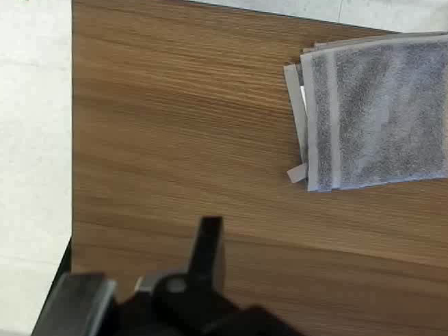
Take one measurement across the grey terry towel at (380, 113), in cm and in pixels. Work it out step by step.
Actual size ≈ 17.3 cm
Edges: (376, 38), (384, 182)
Size in the image = √((384 − 376)² + (182 − 38)²) = 144 px
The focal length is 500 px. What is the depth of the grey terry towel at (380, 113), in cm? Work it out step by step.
Depth = focal length × actual size ÷ size in the image = 500 × 17.3 ÷ 144 = 60.1 cm
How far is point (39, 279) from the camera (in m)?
1.628
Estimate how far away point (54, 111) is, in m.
1.402
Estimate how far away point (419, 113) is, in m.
0.585
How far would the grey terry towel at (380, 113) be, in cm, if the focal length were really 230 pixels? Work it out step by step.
Depth = focal length × actual size ÷ size in the image = 230 × 17.3 ÷ 144 = 27.6 cm
